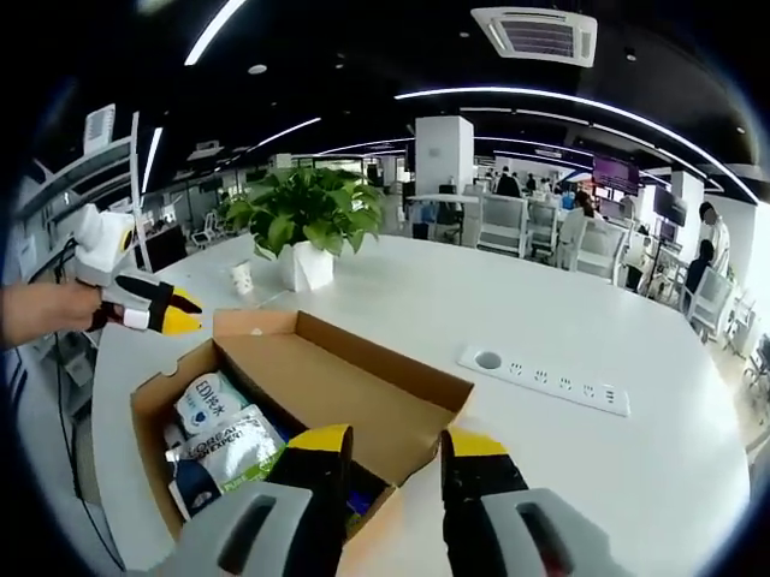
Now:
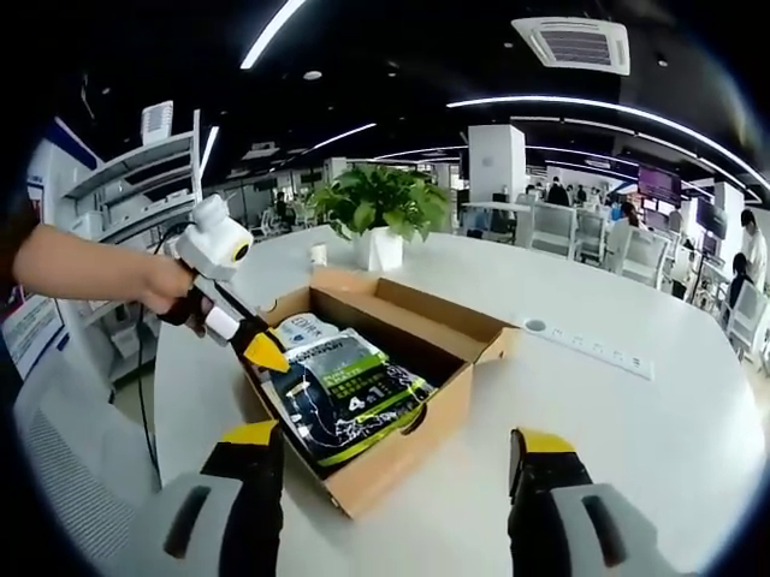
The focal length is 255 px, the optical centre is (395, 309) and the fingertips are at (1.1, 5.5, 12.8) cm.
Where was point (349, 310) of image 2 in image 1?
[248, 378]
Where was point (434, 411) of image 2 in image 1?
[358, 540]
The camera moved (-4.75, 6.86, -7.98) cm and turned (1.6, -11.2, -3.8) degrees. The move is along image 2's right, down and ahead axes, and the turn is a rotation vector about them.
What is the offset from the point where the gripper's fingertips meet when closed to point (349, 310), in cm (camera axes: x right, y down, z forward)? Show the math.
Same point in image 1: (248, 378)
Lens distortion: too large to triangulate
Depth by eye ≈ 32.0 cm
Right of the camera = (x − centre x) × depth ÷ focal length = (349 − 395) × 32.0 ÷ 255 = -5.8 cm
Down from the camera = (y − centre y) × depth ÷ focal length = (310 − 309) × 32.0 ÷ 255 = 0.1 cm
Offset = (right, down, depth) − fingertips = (-5.8, 0.1, 32.0) − (1.1, 5.5, 12.8) = (-6.9, -5.4, 19.2) cm
Between the fingers? no
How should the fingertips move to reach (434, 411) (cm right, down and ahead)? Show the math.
Same point in image 1: (358, 540)
Lens distortion: too large to triangulate
Depth by eye ≈ 18.0 cm
Right of the camera ≈ 3.0 cm
Down from the camera ≈ 7.7 cm
Offset = (right, down, depth) − fingertips = (3.0, 7.7, 18.0) − (1.1, 5.5, 12.8) = (1.9, 2.2, 5.2) cm
Between the fingers? no
